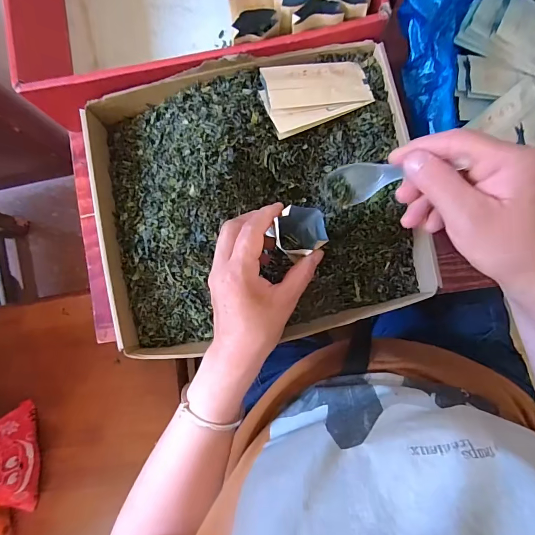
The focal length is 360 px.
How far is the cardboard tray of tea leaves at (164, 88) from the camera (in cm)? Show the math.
Endpoints: (91, 203), (408, 140)
Real size ≈ 34.3 cm
Size in the image = √((408 − 91)² + (203 − 140)²) = 323 px
Distance = focal length × real size ÷ size in the image = 360 × 34.3 ÷ 323 = 38.2 cm
